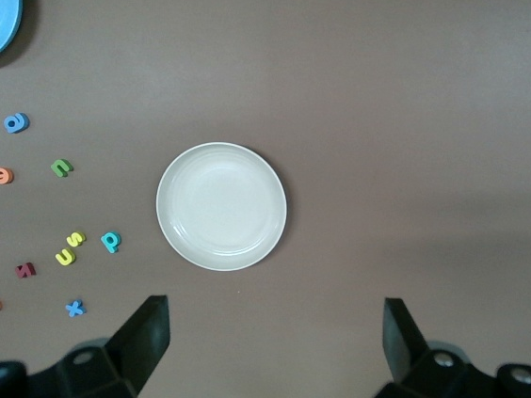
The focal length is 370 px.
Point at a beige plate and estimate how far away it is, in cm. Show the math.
Location: (221, 206)
Opposite edges: (174, 159), (268, 253)
Size in the image = sqrt((268 - 174)^2 + (253 - 159)^2) = 133 px
True size: about 19.9 cm
Depth = focal length * true size / size in the image = 370 * 19.9 / 133 = 55.4 cm
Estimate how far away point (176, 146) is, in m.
0.562
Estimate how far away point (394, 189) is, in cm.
55.4
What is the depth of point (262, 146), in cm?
55.5
